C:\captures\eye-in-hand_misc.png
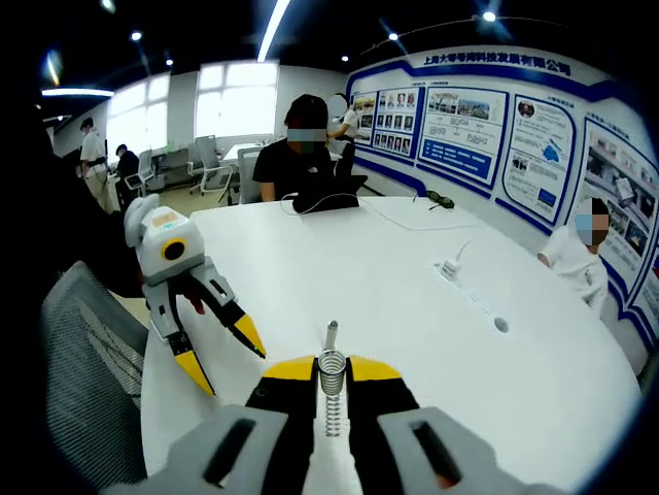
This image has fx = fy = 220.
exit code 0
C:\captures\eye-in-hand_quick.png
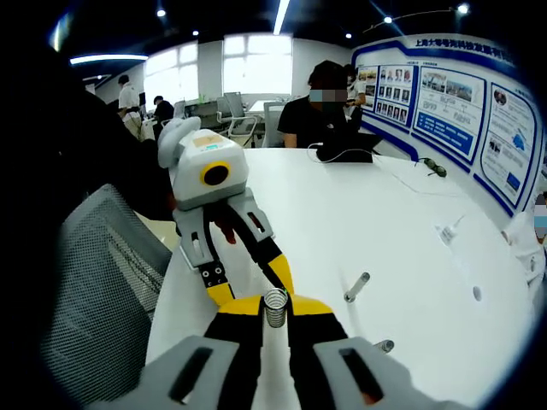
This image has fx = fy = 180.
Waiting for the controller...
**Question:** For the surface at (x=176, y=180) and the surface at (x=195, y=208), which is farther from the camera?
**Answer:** The surface at (x=195, y=208).

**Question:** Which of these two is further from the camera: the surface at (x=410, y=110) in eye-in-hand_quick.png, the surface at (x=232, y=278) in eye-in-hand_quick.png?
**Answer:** The surface at (x=410, y=110) in eye-in-hand_quick.png.

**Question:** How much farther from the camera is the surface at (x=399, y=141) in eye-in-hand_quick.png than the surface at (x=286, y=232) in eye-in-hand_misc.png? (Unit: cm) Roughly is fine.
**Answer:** 178cm.

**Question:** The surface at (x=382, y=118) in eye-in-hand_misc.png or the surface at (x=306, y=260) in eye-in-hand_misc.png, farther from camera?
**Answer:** The surface at (x=382, y=118) in eye-in-hand_misc.png.

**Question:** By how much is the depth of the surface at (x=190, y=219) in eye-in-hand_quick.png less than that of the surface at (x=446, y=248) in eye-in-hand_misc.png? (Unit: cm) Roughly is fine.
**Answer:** 40cm.

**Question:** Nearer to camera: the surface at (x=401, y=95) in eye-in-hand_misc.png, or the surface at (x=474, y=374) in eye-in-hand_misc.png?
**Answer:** The surface at (x=474, y=374) in eye-in-hand_misc.png.

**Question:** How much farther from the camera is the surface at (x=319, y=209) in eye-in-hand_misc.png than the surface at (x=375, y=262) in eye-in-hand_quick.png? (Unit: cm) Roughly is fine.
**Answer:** 42cm.

